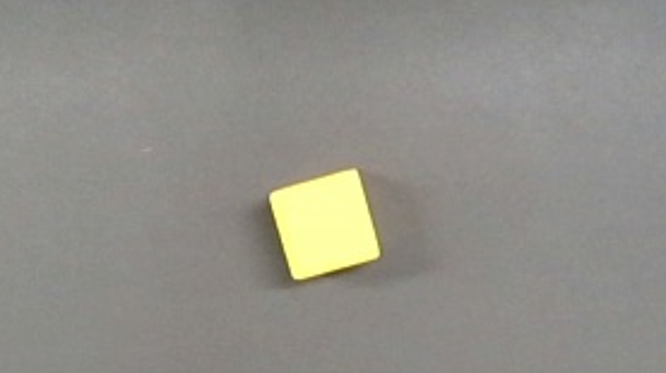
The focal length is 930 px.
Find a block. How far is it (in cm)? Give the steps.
Location: (323, 217)
Endpoints: (312, 179), (337, 269)
Apparent span = √((337 - 312)² + (269 - 179)²) = 93 px
Real span ≈ 5.1 cm
Depth = focal length × real span / apparent span = 930 × 5.1 / 93 = 51.0 cm
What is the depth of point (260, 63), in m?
0.54
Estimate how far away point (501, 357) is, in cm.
56.8
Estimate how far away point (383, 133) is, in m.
0.55
